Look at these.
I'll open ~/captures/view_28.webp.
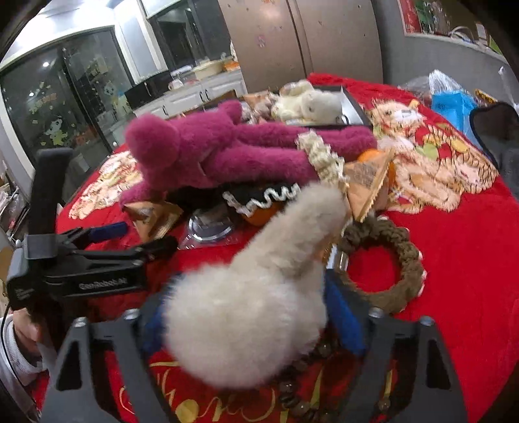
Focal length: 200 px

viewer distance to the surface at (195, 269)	0.15 m
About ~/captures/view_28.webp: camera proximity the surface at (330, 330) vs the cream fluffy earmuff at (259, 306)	The cream fluffy earmuff at (259, 306)
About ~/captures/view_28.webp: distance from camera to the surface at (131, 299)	0.14 m
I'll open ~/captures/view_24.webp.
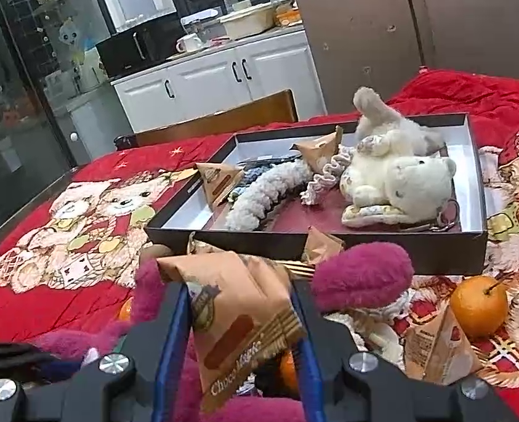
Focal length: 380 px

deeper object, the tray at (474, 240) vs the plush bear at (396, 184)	The plush bear
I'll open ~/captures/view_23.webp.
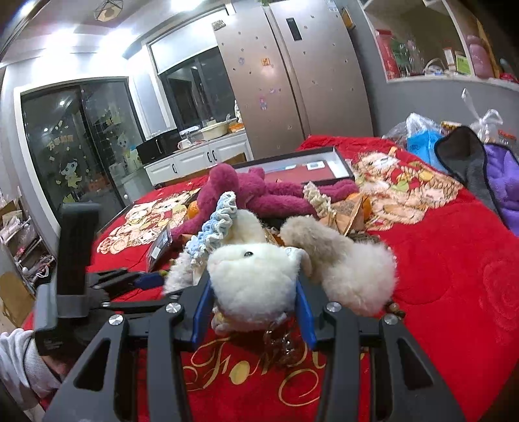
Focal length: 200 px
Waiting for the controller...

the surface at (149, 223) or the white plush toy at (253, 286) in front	The white plush toy at (253, 286)
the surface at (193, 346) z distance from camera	0.06 m
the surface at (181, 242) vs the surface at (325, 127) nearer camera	The surface at (181, 242)
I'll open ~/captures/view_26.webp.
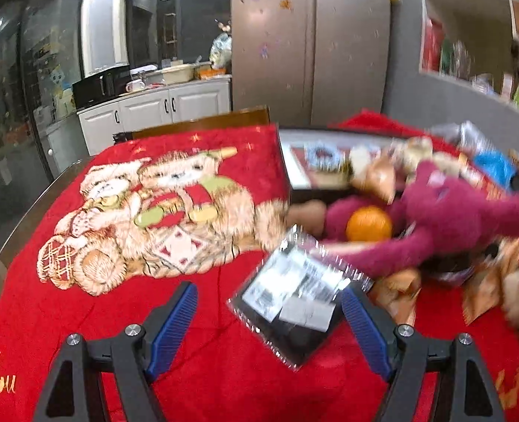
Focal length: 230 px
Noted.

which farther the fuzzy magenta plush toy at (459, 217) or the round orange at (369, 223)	The round orange
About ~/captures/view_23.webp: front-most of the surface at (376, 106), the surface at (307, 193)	The surface at (307, 193)
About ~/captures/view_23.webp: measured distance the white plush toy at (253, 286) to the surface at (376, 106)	1.45 m
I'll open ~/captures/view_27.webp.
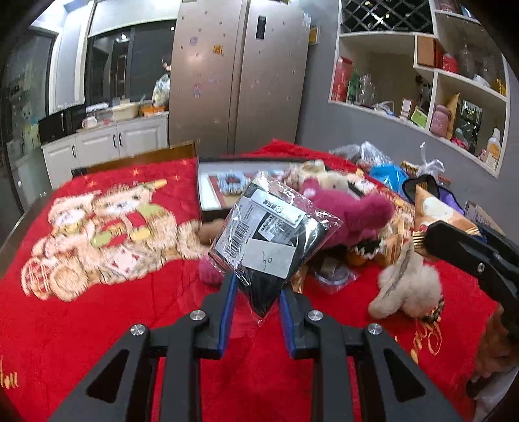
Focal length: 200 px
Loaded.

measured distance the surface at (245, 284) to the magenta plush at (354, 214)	0.13 m
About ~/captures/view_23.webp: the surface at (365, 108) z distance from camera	1.04 m
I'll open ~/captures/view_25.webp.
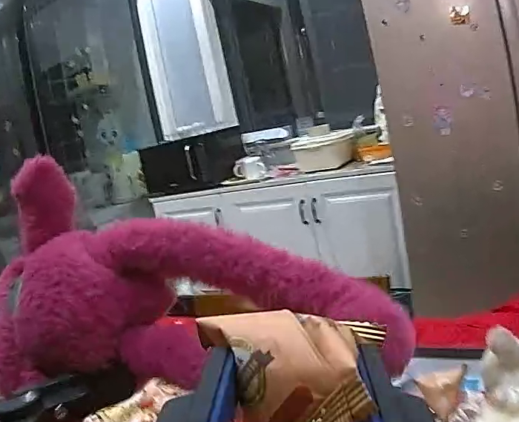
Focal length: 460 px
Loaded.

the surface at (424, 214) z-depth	1.30 m
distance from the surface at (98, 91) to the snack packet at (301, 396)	2.43 m
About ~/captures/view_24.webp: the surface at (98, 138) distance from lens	2.20 m
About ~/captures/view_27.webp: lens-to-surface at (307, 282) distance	0.22 m
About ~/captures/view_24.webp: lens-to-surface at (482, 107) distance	0.43 m
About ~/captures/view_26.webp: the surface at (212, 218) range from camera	0.24 m
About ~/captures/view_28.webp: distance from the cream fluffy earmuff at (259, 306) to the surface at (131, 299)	0.14 m
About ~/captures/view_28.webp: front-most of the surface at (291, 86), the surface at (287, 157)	The surface at (287, 157)
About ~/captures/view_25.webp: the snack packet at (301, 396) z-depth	0.10 m
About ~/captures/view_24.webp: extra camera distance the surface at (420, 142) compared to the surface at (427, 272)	0.06 m
